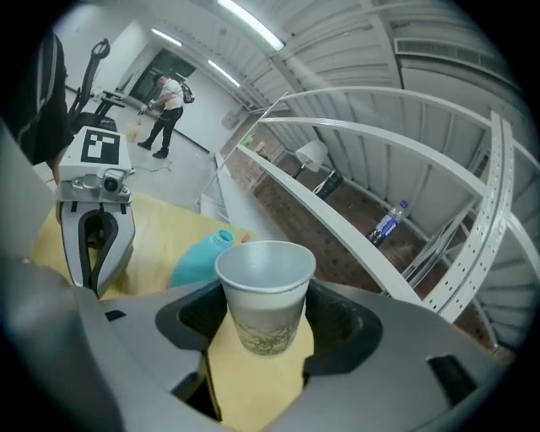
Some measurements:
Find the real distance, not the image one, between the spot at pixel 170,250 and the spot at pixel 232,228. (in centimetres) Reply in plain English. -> They're about 25 cm apart.
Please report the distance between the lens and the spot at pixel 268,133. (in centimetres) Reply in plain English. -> Maybe 259 cm.
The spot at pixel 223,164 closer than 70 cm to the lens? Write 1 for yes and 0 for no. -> 0
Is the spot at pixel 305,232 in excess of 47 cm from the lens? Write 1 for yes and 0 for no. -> 1
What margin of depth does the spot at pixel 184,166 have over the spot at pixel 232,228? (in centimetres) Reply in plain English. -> That's about 194 cm.
